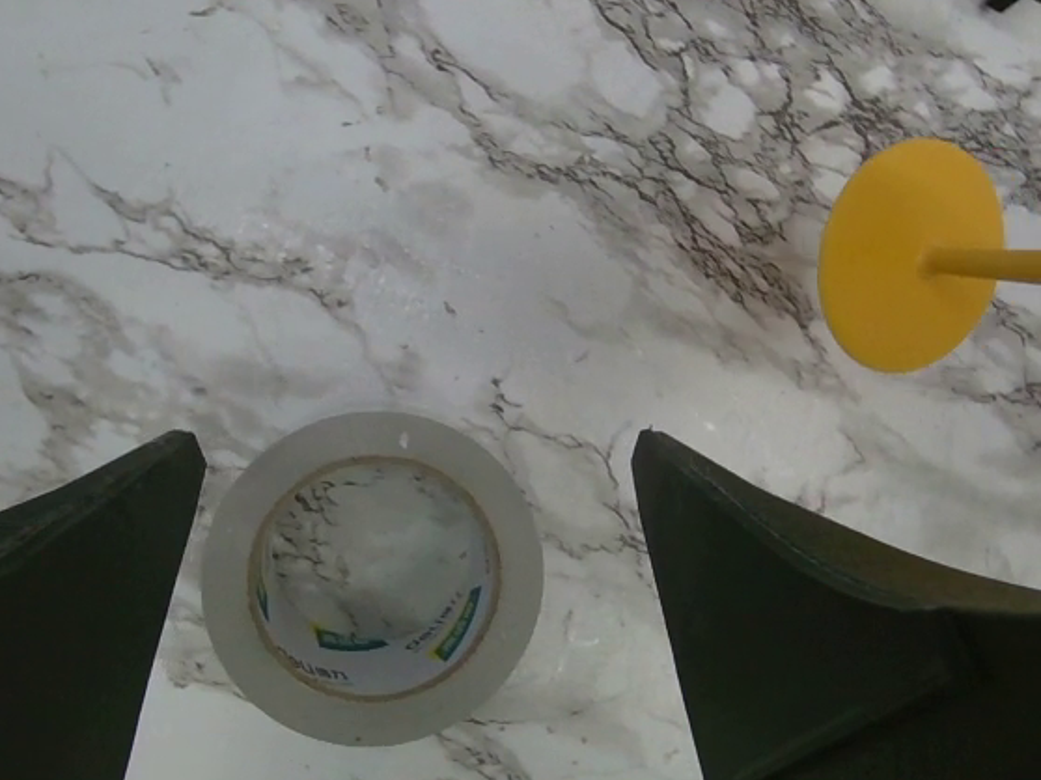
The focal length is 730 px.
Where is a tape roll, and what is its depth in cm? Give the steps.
Pixel: (239, 570)
Edge pixels: (202, 579), (541, 579)
Span in the image = 541 − 202 = 339 px
Actual span ≈ 10.8 cm
Depth = focal length × actual span ÷ span in the image = 730 × 10.8 ÷ 339 = 23.3 cm
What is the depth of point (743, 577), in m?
0.096
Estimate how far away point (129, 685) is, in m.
0.116
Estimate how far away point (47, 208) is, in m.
0.265
